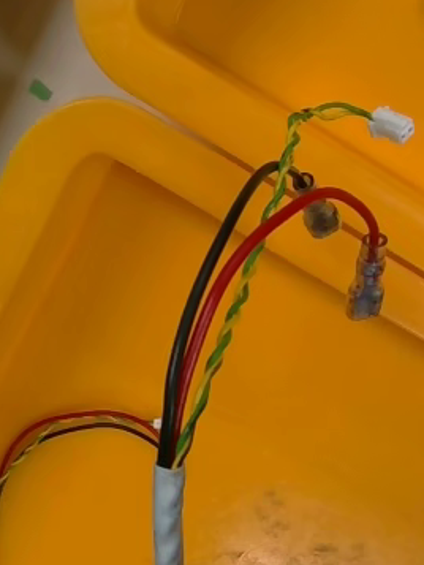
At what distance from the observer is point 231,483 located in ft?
0.884

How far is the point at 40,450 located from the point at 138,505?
0.164 feet

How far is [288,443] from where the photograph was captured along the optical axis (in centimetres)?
26.4

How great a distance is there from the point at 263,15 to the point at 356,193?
8.4cm

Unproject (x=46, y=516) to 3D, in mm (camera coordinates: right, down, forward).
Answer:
(-75, 106, 275)

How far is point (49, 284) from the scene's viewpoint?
243 millimetres

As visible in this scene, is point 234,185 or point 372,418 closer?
point 234,185

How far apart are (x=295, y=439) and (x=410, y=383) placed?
0.052m

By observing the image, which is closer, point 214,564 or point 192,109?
point 192,109

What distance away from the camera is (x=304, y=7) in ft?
0.707

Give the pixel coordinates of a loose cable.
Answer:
(10, 464)

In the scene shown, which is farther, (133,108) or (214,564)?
(214,564)

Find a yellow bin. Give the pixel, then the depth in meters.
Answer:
(344, 557), 0.281 meters

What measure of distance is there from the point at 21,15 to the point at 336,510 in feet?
0.773

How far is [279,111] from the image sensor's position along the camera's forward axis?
16.7 cm

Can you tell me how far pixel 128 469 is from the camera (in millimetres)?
267

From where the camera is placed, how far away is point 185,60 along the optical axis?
0.521 ft

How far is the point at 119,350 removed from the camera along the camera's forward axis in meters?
0.252

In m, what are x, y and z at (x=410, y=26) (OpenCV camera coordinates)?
(0.067, -0.086, 0.217)
